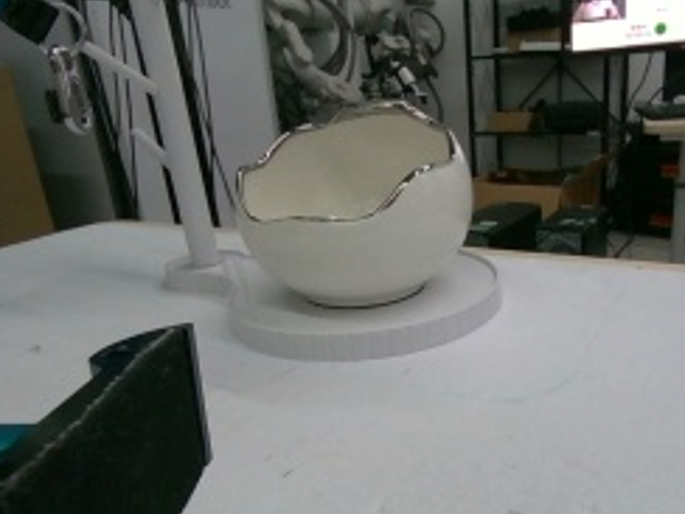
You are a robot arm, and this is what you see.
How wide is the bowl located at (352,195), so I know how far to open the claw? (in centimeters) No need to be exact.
12 cm
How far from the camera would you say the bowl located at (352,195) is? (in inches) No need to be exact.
16 in
